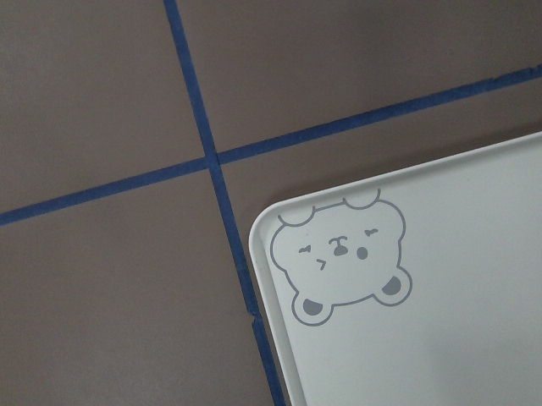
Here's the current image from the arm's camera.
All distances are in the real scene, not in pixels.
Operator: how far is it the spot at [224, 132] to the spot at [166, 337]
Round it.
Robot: 18 centimetres
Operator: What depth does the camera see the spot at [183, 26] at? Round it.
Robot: 31 centimetres
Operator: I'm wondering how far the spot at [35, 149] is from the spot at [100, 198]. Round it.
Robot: 7 centimetres
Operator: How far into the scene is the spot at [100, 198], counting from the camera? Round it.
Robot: 33 centimetres
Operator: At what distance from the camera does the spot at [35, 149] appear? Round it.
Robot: 32 centimetres
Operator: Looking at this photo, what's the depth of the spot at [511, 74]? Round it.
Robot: 31 centimetres
